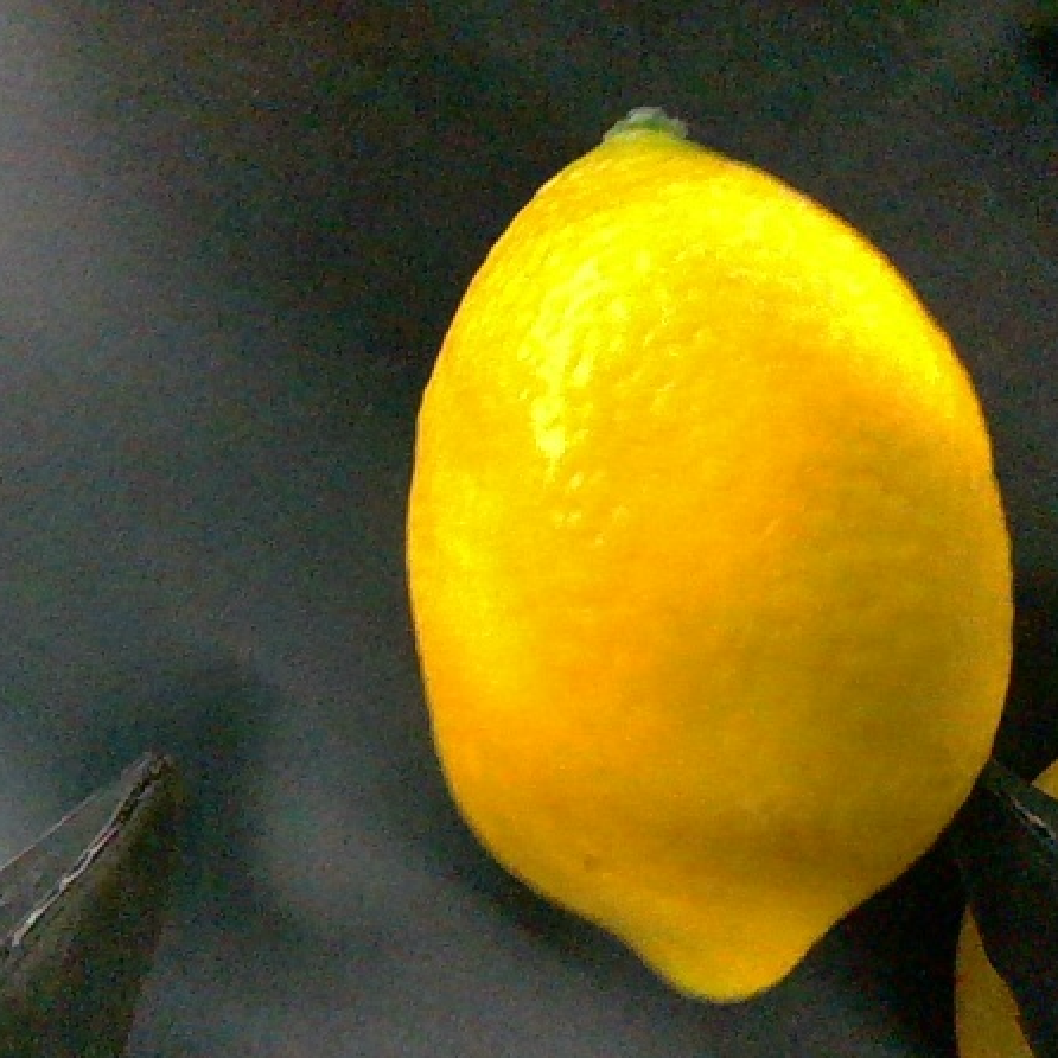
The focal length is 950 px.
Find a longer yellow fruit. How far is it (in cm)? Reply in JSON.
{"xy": [708, 532], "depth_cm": 7.5}
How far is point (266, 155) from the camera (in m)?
0.143
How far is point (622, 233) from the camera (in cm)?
8.0
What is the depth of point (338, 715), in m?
0.129
